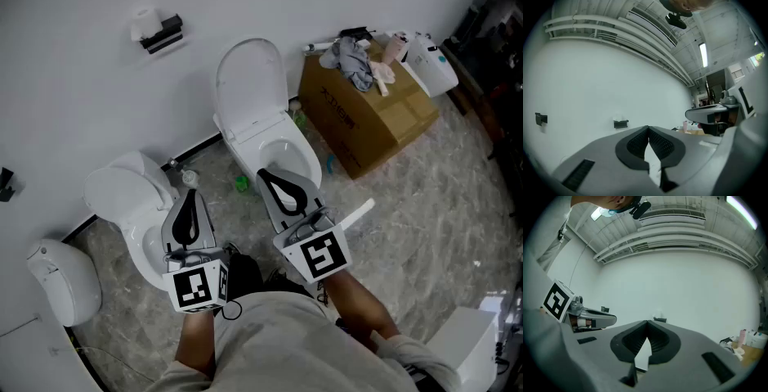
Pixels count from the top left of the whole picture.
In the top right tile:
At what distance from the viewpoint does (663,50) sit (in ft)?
3.65

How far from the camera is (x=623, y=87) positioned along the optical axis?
0.85 meters

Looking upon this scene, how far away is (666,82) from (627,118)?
142.0 centimetres

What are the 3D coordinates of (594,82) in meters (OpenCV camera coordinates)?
(-0.702, -0.214, 0.614)

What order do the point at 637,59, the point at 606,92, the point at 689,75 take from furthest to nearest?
the point at 689,75, the point at 637,59, the point at 606,92

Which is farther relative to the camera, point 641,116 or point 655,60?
point 655,60

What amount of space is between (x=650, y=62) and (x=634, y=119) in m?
1.51

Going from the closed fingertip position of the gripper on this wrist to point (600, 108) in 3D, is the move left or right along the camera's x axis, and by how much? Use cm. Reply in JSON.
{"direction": "left", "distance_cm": 56.8}

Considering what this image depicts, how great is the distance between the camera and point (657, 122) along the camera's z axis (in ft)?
3.46

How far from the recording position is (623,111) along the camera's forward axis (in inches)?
30.04

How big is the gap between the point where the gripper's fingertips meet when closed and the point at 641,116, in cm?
83.1

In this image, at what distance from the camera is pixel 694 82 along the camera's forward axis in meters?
2.86

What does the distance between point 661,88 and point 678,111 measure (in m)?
0.92

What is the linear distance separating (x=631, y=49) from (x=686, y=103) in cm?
278.9

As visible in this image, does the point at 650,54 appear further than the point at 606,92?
Yes

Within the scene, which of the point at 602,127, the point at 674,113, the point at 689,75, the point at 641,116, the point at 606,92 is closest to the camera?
the point at 602,127

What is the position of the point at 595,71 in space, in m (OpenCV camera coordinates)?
(-0.742, -0.389, 0.641)

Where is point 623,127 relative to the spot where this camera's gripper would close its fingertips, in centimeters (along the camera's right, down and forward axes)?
(-29.7, 32.7, 55.0)

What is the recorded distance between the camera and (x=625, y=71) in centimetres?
93.2

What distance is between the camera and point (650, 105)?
106.6 cm

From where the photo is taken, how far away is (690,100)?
8.913 feet

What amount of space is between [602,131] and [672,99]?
171.4cm

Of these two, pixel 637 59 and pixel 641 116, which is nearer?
pixel 641 116

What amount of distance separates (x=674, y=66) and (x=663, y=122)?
1.79m

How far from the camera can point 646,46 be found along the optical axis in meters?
0.99

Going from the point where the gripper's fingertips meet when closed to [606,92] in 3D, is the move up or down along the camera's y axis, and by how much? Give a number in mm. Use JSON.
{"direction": "up", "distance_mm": 121}

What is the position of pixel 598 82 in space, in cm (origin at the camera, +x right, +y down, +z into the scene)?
(-65.2, -20.6, 64.7)
